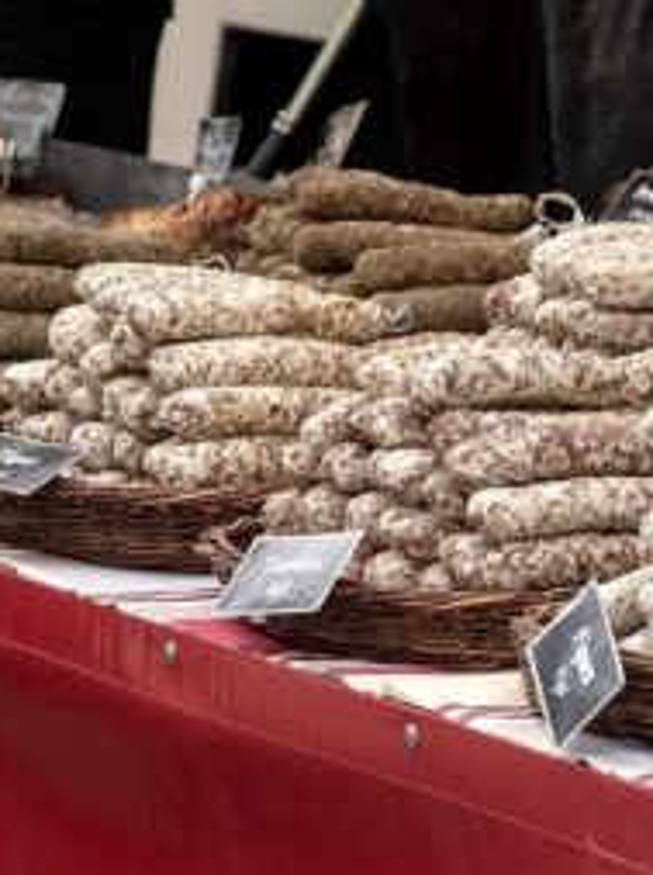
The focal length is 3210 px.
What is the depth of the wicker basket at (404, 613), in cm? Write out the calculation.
Edge pixels: (196, 544), (524, 616)
Actual size ~ 32.4 cm
Size in pixels = sqrt((524 - 196)**2 + (616 - 544)**2) = 336 px
Depth = focal length * actual size / size in pixels = 3210 * 32.4 / 336 = 309.5 cm
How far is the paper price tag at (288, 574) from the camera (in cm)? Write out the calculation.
Edge pixels: (216, 611), (361, 531)
Actual size ~ 16.7 cm
Size in pixels = sqrt((361 - 216)**2 + (611 - 531)**2) = 166 px
Depth = focal length * actual size / size in pixels = 3210 * 16.7 / 166 = 322.9 cm
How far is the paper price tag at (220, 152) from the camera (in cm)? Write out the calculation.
Edge pixels: (222, 114), (212, 182)
Actual size ~ 12.9 cm
Size in pixels = sqrt((222 - 212)**2 + (182 - 114)**2) = 69 px
Depth = focal length * actual size / size in pixels = 3210 * 12.9 / 69 = 600.1 cm
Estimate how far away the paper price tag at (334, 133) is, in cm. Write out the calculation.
Edge pixels: (357, 100), (325, 168)
Actual size ~ 13.7 cm
Size in pixels = sqrt((357 - 325)**2 + (168 - 100)**2) = 75 px
Depth = focal length * actual size / size in pixels = 3210 * 13.7 / 75 = 586.4 cm
